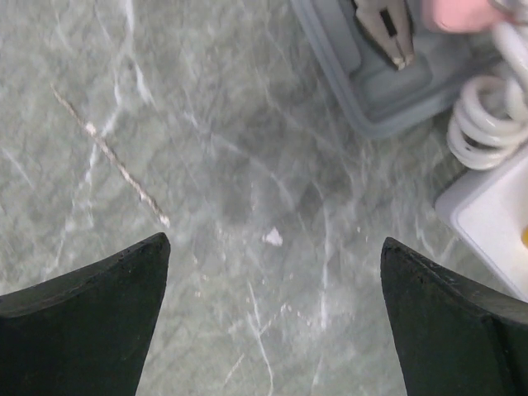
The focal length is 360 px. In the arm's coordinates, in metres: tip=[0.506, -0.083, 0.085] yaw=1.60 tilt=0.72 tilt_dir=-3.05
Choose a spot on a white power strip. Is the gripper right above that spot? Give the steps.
White power strip: at (495, 200)
Going straight down, the gripper lands at: (285, 210)
Offset right in the image ≈ 0.108 m
Offset up in the image ≈ 0.013 m
Image right, in the arm's axes = (cos(yaw), sin(yaw)) = (cos(1.60), sin(1.60)) = (-0.029, 1.000)
Image up, in the arm's axes = (-sin(yaw), cos(yaw)) = (-1.000, -0.029)
Move = offset right × image right + offset up × image up = 0.108 × (-0.029, 1.000) + 0.013 × (-1.000, -0.029) = (-0.016, 0.108) m
Goal = tip + move = (0.506, -0.083) + (-0.016, 0.108) = (0.490, 0.025) m
Distance to move = √((-0.016)² + 0.108²) = 0.109 m
Lined up (within 0.02 m)? 0.109 ≥ 0.02, so no
